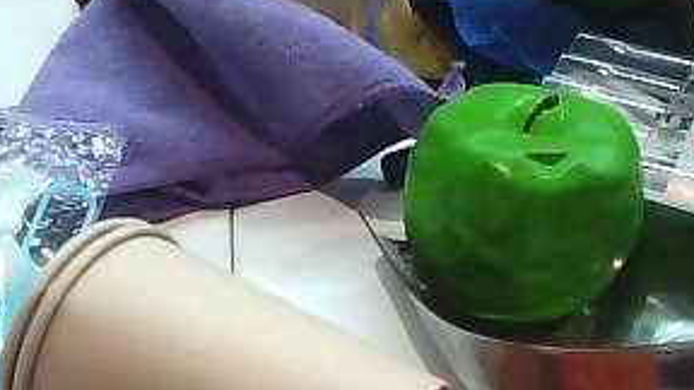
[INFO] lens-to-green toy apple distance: 33cm
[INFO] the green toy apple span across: 8cm
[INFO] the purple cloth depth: 45cm
